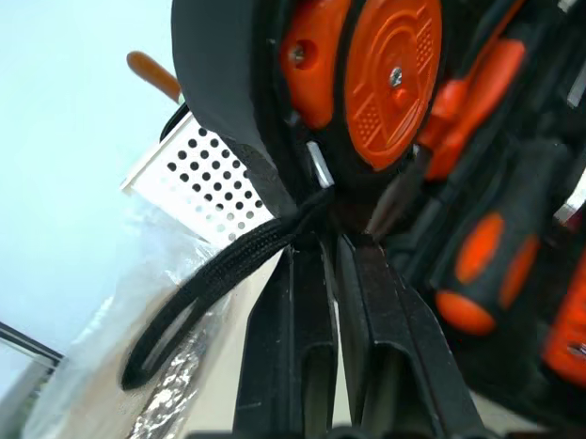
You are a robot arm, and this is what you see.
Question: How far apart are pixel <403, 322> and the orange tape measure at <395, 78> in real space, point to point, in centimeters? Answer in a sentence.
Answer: Between pixel <403, 322> and the orange tape measure at <395, 78>, the distance is 5.7 centimeters.

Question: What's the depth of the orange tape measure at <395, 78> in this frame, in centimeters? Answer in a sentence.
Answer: Looking through the camera, the orange tape measure at <395, 78> is about 8.7 centimeters away.

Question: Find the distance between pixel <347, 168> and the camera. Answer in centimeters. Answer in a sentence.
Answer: The range from the camera to pixel <347, 168> is 8.6 centimeters.

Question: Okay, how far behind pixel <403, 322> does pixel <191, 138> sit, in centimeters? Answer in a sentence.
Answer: The depth offset of pixel <191, 138> relative to pixel <403, 322> is 26.7 centimeters.

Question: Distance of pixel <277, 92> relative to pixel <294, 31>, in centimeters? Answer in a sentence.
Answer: The segment joining pixel <294, 31> and pixel <277, 92> has a length of 1.1 centimeters.

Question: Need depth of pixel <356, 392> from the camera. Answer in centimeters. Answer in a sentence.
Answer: The distance between the lens and pixel <356, 392> is 6.6 centimeters.

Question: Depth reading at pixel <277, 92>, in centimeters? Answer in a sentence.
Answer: The camera sees pixel <277, 92> at a depth of 6.4 centimeters.

